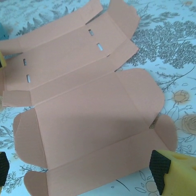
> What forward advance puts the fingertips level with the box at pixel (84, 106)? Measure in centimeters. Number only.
14.2
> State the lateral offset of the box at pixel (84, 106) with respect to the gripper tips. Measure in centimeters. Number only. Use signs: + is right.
+1.1
